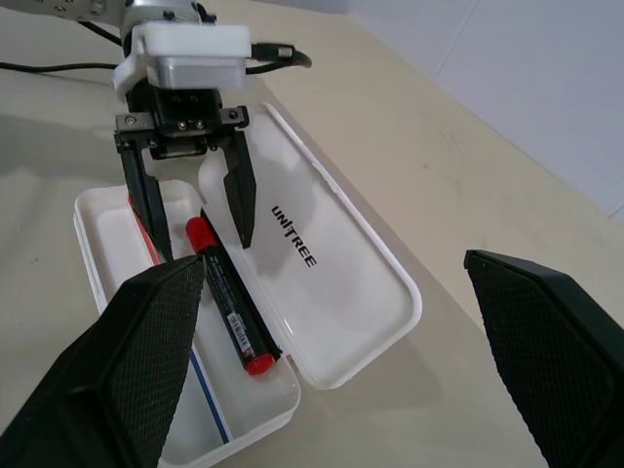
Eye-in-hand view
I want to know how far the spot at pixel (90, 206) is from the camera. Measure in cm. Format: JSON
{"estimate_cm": 27.4}
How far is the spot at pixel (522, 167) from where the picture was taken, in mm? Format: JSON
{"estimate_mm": 561}
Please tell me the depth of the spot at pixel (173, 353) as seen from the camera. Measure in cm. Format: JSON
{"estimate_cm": 7.9}
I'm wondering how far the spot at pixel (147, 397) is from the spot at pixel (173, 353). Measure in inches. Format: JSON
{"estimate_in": 0.5}
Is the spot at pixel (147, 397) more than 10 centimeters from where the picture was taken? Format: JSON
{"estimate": false}
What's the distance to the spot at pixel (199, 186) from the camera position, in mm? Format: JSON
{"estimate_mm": 338}
